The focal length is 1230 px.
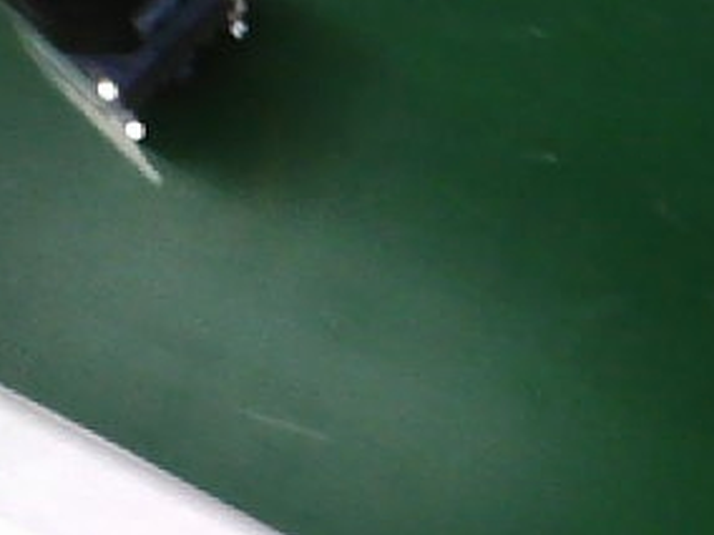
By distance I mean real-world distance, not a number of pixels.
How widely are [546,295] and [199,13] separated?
77mm

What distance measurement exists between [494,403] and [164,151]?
75mm

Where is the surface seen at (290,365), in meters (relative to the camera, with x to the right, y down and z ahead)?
(-0.012, 0.017, 0.216)

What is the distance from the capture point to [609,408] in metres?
0.21

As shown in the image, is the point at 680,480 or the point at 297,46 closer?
the point at 680,480

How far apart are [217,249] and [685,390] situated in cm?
8.6

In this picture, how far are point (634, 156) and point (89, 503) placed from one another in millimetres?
146

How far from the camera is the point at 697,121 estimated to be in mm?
222

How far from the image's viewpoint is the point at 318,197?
0.22 metres

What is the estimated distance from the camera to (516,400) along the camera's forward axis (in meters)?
0.21

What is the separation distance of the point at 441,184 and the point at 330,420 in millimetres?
47

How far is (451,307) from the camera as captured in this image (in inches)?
8.52

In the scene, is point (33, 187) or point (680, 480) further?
point (33, 187)

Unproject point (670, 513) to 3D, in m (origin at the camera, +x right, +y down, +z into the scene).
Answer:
(0.053, 0.041, 0.204)

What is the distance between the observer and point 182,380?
21.6 cm

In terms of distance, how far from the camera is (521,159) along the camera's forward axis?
223mm

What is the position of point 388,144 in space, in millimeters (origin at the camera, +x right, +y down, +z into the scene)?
(6, -22, 225)

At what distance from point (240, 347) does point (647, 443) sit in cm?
7.2

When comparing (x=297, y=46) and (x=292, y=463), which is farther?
(x=297, y=46)

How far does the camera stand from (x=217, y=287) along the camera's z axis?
220mm

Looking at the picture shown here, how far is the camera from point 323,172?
0.23 meters
